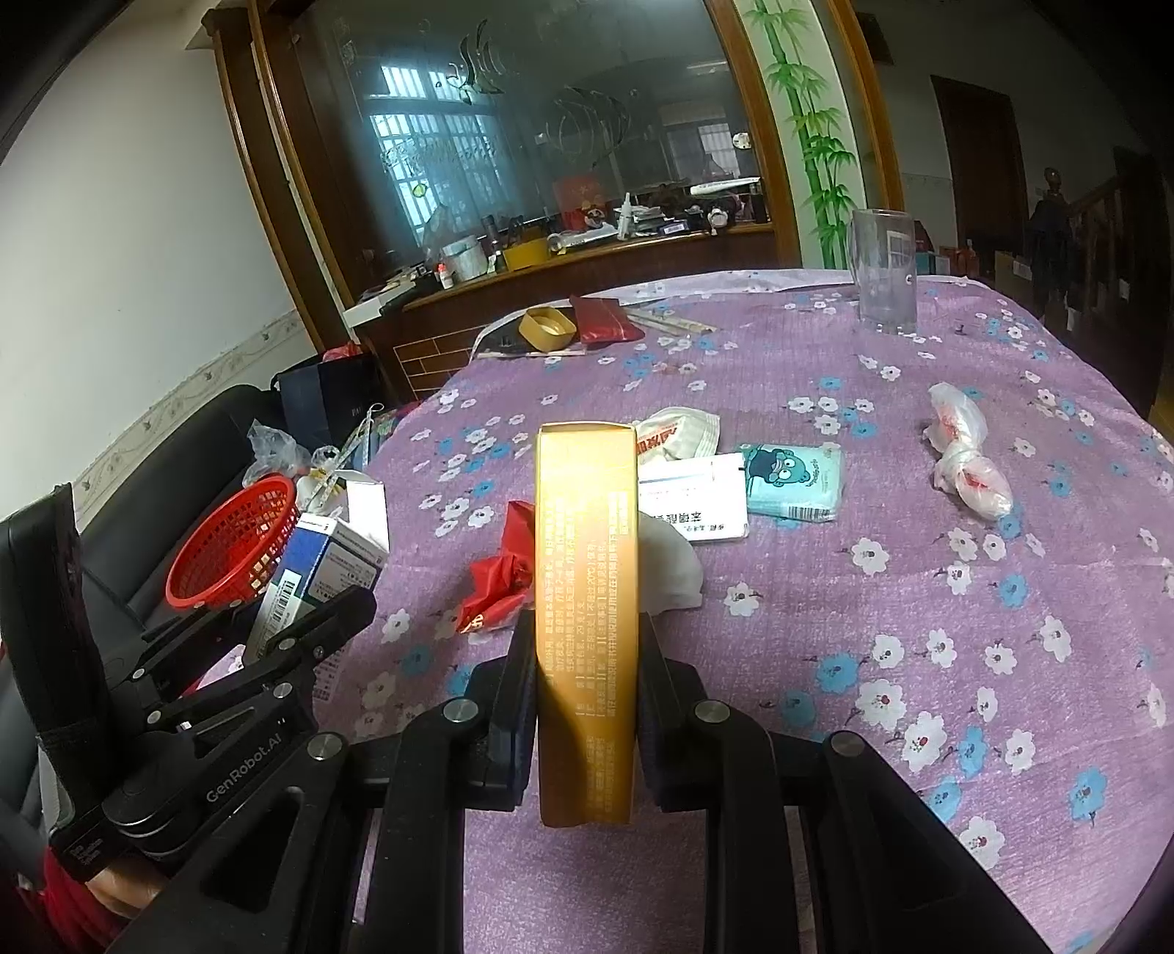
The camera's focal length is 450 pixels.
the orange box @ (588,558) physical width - 1 inch
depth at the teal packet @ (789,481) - 10 inches
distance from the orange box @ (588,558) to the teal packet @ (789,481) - 8 inches
